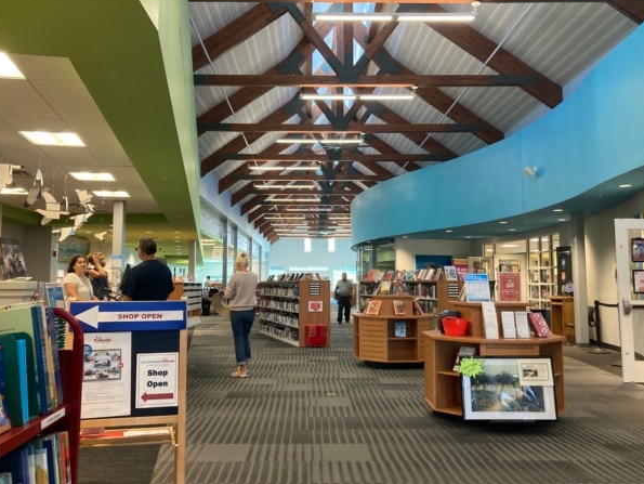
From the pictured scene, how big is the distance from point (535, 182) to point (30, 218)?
12499 millimetres

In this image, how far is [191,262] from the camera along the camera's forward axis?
1924cm

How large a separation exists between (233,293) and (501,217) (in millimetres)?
6922

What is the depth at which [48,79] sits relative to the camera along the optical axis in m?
4.50

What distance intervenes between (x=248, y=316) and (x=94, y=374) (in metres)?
3.94

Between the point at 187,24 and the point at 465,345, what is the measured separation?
18.9 feet

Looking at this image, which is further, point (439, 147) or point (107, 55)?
point (439, 147)

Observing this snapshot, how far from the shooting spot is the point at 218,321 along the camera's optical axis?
55.4 feet

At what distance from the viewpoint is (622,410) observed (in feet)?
16.9

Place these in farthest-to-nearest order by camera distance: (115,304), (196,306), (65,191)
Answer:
(196,306), (65,191), (115,304)

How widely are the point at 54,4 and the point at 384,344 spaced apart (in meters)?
5.98

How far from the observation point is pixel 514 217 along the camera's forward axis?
10959mm

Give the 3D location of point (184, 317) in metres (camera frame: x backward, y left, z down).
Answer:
(-2.76, 0.74, 0.41)

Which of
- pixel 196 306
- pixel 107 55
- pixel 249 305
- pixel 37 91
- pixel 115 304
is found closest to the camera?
pixel 115 304

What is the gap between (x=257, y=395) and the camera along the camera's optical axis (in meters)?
5.73

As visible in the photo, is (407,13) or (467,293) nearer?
(467,293)

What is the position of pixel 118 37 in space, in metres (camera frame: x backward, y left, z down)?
(-3.56, 1.43, -1.44)

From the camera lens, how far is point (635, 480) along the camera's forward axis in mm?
3293

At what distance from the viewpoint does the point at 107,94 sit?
15.3 feet

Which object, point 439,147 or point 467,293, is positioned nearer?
point 467,293

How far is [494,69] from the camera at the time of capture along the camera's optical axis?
11.0m

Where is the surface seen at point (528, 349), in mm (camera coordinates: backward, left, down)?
(-4701, -1872, 971)

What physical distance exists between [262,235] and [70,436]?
35.7 metres
